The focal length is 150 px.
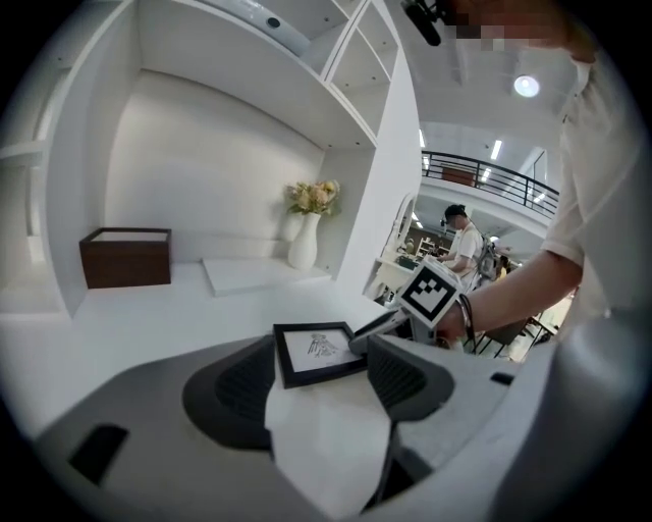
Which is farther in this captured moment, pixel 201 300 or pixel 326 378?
pixel 201 300

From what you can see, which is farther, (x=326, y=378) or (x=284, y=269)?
(x=284, y=269)

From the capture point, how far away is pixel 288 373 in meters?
0.169

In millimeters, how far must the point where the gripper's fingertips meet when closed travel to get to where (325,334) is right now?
177

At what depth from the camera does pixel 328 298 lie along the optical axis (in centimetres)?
43.5

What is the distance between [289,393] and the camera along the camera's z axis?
15.7 cm

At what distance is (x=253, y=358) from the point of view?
68 millimetres

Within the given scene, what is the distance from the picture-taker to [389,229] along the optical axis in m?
1.519

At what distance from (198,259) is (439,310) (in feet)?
1.879

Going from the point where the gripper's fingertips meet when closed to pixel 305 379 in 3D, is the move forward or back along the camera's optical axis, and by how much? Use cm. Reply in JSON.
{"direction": "forward", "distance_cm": 5.9}

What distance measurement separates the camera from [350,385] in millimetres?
189

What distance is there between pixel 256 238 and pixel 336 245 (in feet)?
0.964

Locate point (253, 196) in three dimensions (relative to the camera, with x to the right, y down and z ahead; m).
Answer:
(-0.244, -0.213, 0.459)

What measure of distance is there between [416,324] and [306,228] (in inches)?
16.90

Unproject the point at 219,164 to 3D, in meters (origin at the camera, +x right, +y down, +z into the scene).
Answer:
(-0.307, -0.275, 0.345)

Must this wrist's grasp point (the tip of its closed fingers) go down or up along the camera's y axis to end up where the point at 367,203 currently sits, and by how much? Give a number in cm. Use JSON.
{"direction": "up", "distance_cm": 26.1}

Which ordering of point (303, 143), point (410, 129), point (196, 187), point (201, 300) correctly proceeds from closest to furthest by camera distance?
point (201, 300) < point (196, 187) < point (303, 143) < point (410, 129)

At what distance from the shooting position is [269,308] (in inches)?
12.28

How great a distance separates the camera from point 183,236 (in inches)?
13.28

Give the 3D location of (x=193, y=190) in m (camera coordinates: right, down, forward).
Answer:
(-0.366, -0.193, 0.320)

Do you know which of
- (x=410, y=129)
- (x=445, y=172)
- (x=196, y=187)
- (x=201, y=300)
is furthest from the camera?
(x=445, y=172)

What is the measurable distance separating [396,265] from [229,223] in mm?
1399

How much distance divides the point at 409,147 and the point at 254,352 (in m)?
1.855

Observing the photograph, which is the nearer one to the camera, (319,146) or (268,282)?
(268,282)

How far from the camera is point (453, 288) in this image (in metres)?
0.156

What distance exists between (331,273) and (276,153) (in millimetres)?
479

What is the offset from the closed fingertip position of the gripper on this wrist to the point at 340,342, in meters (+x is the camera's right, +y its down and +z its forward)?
(0.017, 0.095, 0.149)
